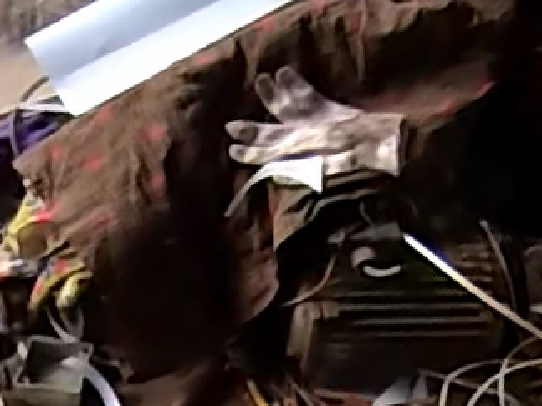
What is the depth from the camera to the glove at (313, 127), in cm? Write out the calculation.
Edges: (224, 125), (399, 146)
Physical size across the view: about 19.6 cm
Size in the image = sqrt((399 - 224)^2 + (146 - 125)^2) = 176 px
Focal length: about 960 px
Distance = focal length * physical size / size in the image = 960 * 19.6 / 176 = 106.9 cm
